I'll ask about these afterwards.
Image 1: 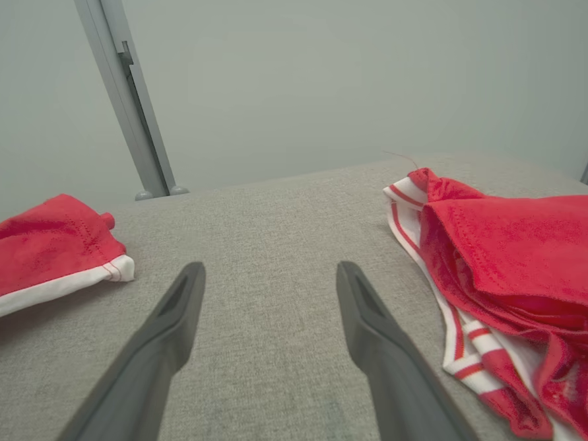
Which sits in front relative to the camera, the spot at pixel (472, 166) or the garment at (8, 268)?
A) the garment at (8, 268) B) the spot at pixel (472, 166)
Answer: A) the garment at (8, 268)
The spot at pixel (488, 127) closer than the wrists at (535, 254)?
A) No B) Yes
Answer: A) No
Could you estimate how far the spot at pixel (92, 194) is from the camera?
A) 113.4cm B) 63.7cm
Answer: B) 63.7cm
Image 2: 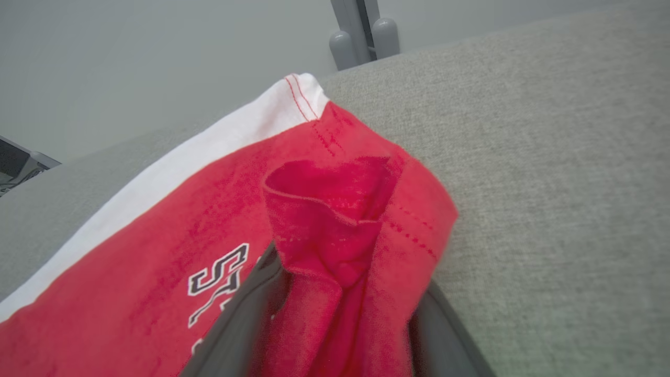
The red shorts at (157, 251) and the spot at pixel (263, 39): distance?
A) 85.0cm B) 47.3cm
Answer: B) 47.3cm
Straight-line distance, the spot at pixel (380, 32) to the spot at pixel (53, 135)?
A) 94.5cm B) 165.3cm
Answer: A) 94.5cm
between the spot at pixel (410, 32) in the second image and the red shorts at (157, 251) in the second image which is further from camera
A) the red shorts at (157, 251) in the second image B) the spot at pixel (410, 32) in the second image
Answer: B) the spot at pixel (410, 32) in the second image
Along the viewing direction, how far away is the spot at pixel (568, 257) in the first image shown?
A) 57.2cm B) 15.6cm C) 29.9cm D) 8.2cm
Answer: B) 15.6cm
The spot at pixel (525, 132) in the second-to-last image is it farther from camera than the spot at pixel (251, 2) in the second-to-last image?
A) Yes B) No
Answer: A) Yes
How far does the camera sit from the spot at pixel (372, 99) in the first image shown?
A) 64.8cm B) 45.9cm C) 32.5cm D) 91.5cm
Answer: A) 64.8cm
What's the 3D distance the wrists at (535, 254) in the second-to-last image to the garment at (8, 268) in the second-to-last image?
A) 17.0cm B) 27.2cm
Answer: B) 27.2cm
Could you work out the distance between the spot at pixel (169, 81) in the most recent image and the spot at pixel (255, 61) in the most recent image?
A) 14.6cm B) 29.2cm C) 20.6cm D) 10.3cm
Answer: C) 20.6cm
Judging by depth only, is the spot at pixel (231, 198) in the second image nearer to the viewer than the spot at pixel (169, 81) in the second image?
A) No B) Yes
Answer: B) Yes
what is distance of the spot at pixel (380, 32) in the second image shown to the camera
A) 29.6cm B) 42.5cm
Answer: B) 42.5cm
